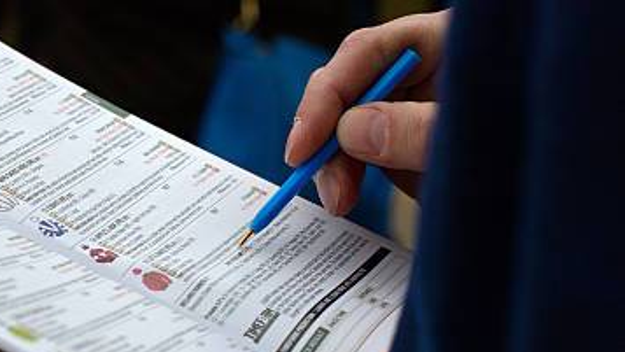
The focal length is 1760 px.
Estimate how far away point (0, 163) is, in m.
0.698
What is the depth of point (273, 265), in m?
0.684
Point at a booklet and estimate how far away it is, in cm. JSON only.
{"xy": [63, 239], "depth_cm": 67.5}
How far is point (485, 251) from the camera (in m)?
0.489
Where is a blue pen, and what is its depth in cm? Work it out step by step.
Position in the image: (328, 147)
Edges: (238, 246), (415, 53)
Apparent size = √((415 - 238)² + (246 - 53)²) = 262 px
Actual size ≈ 10.3 cm
Depth = focal length · actual size / apparent size = 1760 · 10.3 / 262 = 69.2 cm
